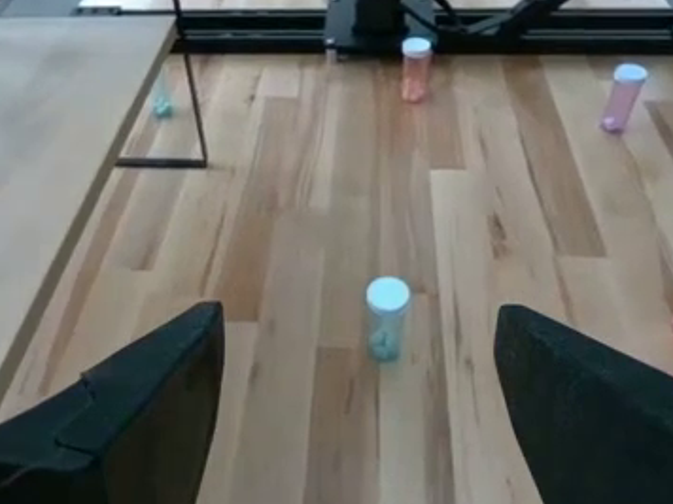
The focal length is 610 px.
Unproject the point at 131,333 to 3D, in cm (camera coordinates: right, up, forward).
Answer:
(-14.7, -5.8, 43.6)

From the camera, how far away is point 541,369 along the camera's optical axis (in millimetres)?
91

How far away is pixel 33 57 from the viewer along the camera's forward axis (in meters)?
0.42

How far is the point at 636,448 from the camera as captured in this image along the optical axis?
0.07 m

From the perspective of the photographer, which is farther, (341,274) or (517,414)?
(341,274)

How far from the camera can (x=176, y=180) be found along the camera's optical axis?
1.803 ft

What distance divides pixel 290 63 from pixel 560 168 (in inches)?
12.47

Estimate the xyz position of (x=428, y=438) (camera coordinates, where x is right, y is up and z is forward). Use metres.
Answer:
(0.056, -0.114, 0.381)

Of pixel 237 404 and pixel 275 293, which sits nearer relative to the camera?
pixel 237 404

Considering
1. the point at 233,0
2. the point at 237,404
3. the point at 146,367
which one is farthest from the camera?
the point at 233,0

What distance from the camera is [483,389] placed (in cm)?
40.4

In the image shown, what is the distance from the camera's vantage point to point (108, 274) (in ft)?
1.56

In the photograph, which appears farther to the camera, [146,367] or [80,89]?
[80,89]

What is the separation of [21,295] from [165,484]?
228mm

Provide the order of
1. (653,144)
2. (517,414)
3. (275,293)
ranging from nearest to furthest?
1. (517,414)
2. (275,293)
3. (653,144)

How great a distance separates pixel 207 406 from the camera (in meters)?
0.09

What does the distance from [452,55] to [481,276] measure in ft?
1.06

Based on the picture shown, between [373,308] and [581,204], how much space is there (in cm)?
24.2

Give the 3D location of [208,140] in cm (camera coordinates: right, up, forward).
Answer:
(-12.5, 10.8, 58.8)

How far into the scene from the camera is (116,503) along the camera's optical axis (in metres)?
0.06

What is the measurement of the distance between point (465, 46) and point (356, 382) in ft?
1.43

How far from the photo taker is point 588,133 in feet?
1.92
